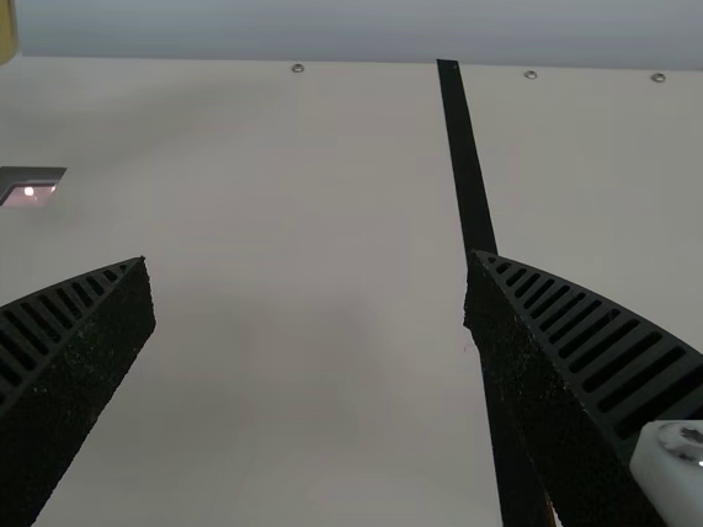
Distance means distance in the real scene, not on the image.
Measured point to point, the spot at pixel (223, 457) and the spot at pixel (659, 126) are 486 millimetres apart.
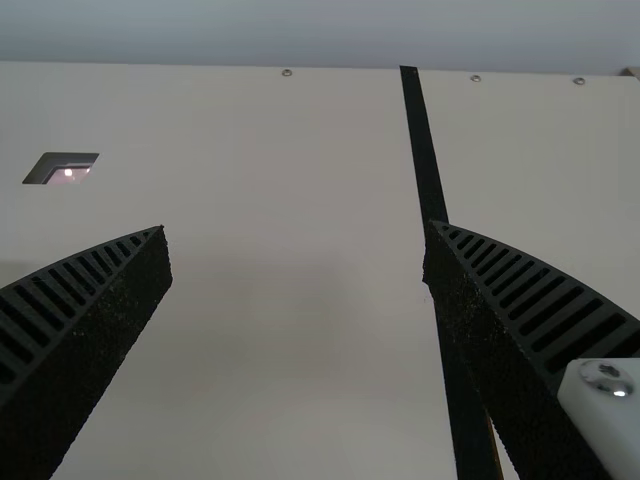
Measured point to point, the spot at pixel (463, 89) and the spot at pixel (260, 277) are 369 millimetres apart.
